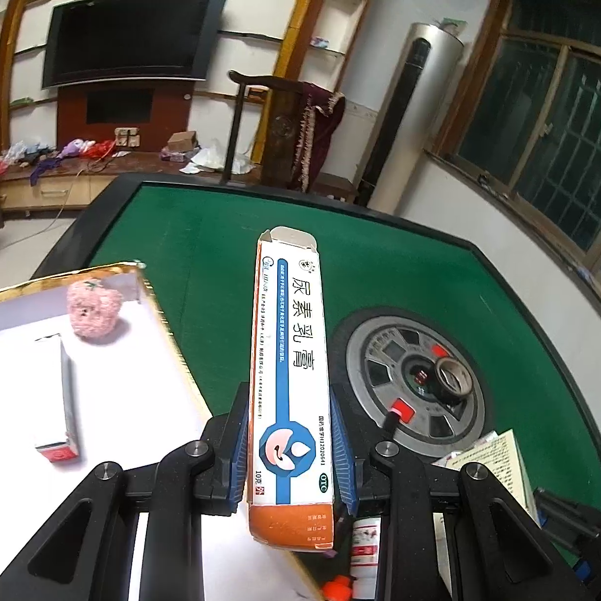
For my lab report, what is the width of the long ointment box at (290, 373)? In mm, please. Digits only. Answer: 29
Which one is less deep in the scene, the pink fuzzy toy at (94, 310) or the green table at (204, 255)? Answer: pink fuzzy toy
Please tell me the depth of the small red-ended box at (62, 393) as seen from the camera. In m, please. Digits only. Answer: 0.165
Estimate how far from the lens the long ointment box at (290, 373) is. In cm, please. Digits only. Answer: 11.1
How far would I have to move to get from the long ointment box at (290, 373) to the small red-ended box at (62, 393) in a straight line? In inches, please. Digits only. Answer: 6.8
